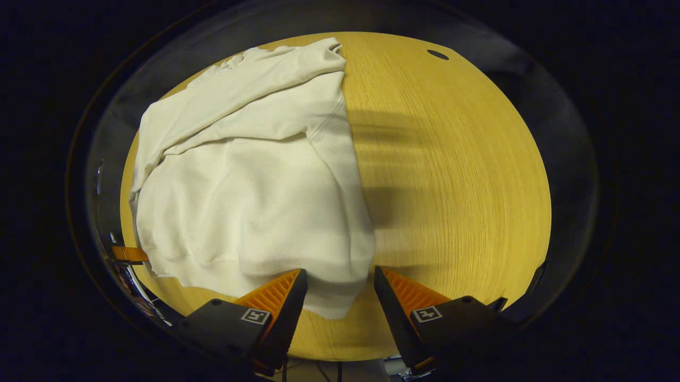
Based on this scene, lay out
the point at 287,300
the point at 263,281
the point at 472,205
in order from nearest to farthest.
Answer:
1. the point at 287,300
2. the point at 263,281
3. the point at 472,205

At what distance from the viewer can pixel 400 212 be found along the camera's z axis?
0.141 m

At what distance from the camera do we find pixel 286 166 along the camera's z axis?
0.459 ft

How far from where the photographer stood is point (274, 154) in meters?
0.143

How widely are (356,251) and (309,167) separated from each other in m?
0.087

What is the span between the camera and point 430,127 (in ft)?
0.524

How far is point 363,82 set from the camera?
6.85 inches

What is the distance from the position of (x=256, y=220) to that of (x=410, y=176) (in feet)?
0.465

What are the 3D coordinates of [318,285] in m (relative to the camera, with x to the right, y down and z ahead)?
(-0.019, 0.083, 0.120)

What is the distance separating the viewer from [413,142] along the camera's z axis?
0.155m

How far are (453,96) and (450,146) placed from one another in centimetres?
12.2

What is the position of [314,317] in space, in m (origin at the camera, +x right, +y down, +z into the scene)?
(-0.026, 0.134, 0.123)

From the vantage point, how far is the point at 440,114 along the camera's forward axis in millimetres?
165

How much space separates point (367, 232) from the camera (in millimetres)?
133

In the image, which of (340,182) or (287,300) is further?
(340,182)

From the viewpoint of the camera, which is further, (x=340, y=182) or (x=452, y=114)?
(x=452, y=114)

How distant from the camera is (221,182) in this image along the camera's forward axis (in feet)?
0.429

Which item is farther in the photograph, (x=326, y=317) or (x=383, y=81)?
(x=383, y=81)

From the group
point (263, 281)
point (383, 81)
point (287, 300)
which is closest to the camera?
point (287, 300)

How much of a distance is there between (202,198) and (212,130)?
8.7 centimetres

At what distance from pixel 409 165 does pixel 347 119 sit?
0.080 metres

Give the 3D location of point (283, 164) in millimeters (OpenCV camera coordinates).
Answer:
(-51, -31, 140)
